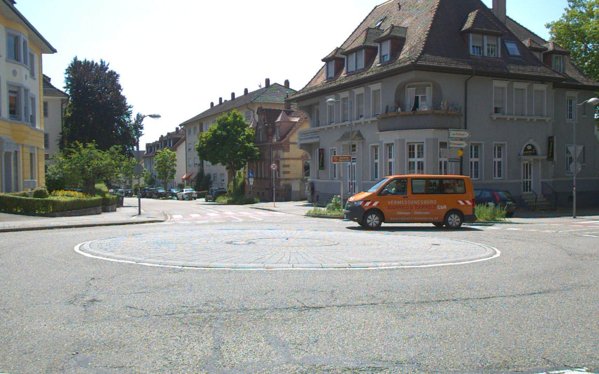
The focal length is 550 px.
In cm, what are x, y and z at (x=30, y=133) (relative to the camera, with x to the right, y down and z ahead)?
(-1786, -340, 3642)

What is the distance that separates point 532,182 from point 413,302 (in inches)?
1318

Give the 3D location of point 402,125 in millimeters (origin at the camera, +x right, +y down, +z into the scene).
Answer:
(6120, -3487, 32526)

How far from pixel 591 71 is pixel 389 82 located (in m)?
23.1

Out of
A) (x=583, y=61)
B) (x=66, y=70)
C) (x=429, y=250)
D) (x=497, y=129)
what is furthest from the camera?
(x=66, y=70)

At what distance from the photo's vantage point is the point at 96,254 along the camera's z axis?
10941 mm

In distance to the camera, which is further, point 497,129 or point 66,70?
point 66,70

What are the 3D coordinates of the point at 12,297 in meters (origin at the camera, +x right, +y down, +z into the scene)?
(-3.78, 1.39, 7.22)

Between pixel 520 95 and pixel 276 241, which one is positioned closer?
pixel 276 241

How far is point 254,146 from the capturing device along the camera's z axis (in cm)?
5873

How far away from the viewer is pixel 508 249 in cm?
1289

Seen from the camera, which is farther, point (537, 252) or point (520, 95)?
point (520, 95)

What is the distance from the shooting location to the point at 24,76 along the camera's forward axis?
35070 millimetres

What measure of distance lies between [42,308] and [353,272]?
4.49m

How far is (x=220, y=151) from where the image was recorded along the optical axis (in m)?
54.7

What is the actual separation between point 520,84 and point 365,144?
10.8 metres

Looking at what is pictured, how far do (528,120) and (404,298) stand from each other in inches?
1294

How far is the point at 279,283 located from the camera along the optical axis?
7.93 m

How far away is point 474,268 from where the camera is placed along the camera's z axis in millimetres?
9492

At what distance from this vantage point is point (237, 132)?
55.3 m

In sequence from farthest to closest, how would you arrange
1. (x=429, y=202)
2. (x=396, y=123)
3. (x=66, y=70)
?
(x=66, y=70) > (x=396, y=123) > (x=429, y=202)

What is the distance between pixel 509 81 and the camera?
35.5 meters

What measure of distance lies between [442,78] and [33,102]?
94.9 feet
